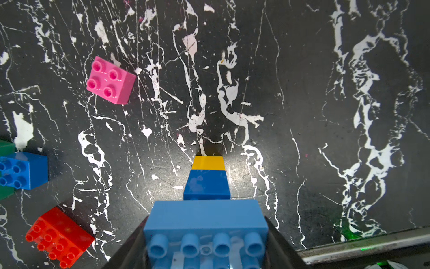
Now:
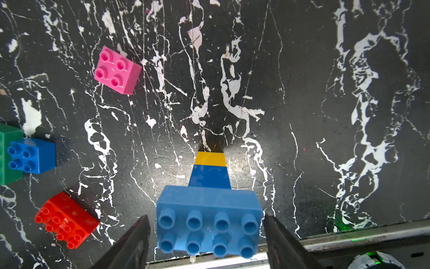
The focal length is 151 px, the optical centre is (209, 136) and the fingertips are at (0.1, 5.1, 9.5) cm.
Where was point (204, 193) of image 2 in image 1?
[201, 211]
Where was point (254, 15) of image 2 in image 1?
[249, 21]
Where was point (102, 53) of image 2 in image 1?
[94, 63]
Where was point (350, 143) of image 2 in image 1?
[354, 147]
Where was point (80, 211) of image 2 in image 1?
[74, 227]
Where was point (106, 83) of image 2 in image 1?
[99, 94]
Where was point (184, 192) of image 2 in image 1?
[178, 211]
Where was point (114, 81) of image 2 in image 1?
[107, 91]
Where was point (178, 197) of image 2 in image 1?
[170, 219]
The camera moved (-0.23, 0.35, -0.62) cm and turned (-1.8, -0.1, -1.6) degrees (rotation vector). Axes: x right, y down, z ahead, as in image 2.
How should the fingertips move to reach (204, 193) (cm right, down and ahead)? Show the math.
Match in image 1: (201, 211)
Lens distortion: small
Corrected for the turn = (201, 211) rotated by (1.8, 0.1, 1.6) degrees = (199, 205)
Shift in y = 205 − 193 = 12 px
Pixels from centre = 205 − 136 = 69 px
Depth = (focal length × move down − pixels from centre × move ahead) / shift = (151 × 0.35 − 69 × (-0.62)) / 12 = (52.85 − (-42.78)) / 12 = 95.63 / 12 = 8.0 cm
Right of the camera ≈ -0.2 cm
Down from the camera ≈ 2.8 cm
Offset = (right, down, depth) − fingertips = (-0.2, 2.8, 8.0) − (0.1, 5.1, 9.5) = (-0.3, -2.3, -1.5) cm
Between the fingers? no
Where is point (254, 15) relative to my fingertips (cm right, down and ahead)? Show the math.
Match in image 1: (249, 21)
Lens distortion: small
Corrected for the turn = (249, 21) rotated by (1.8, 0.1, 1.6) degrees = (254, 14)
Shift in y = 14 − 15 = -1 px, too small to triangulate
Estimated depth ≈ 15.3 cm
Right of the camera ≈ 4.6 cm
Down from the camera ≈ -11.5 cm
Offset = (right, down, depth) − fingertips = (4.6, -11.5, 15.3) − (0.1, 5.1, 9.5) = (4.5, -16.6, 5.8) cm
Between the fingers? no
